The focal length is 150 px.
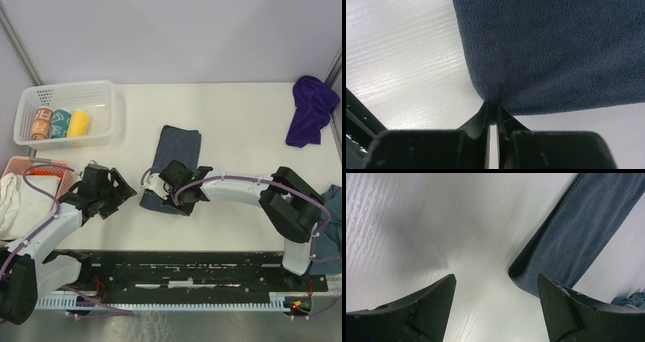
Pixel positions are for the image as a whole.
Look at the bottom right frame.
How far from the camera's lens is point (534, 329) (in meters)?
0.304

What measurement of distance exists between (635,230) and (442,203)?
43.4 centimetres

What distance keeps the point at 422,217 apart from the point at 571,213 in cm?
19.1

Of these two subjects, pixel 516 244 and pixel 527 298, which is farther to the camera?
pixel 527 298

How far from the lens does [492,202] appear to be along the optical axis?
0.158m

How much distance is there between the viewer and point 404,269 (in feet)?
0.463

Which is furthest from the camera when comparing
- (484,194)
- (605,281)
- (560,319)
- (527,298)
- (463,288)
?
(605,281)

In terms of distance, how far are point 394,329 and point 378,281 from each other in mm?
98

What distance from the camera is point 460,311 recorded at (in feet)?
0.635

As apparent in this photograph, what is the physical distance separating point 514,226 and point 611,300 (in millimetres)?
475

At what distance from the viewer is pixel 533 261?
21.5cm

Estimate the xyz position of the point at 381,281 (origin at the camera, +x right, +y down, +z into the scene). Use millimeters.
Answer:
(-105, 21, 136)

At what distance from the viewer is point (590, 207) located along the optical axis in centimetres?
23.1

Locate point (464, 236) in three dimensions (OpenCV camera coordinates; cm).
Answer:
(-3.4, -2.2, 15.7)

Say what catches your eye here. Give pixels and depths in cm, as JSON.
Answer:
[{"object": "grey towel", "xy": [571, 232], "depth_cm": 23.3}]

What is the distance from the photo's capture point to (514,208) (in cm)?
17.4

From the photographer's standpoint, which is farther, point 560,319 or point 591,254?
point 591,254

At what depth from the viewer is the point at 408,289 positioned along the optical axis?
5.92 inches
